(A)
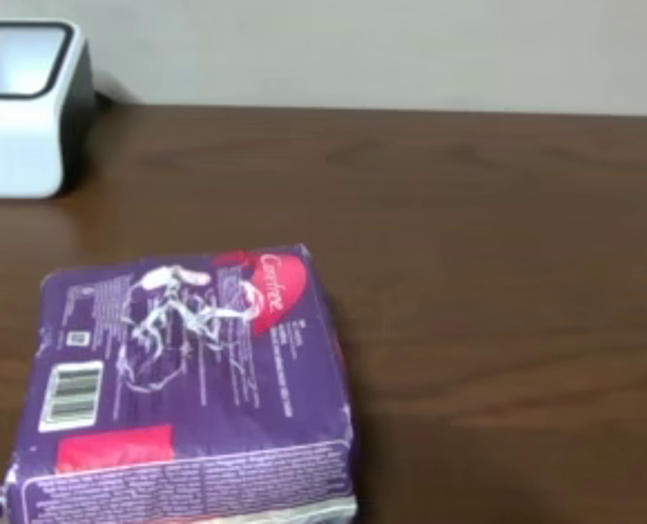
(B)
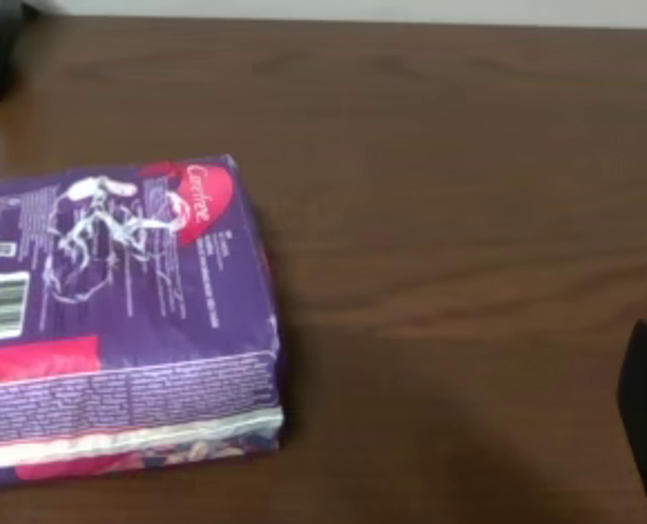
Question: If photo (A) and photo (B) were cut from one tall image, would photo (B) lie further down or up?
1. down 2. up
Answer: 1

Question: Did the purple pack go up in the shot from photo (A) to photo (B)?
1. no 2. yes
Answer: 2

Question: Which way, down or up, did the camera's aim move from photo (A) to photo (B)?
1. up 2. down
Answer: 2

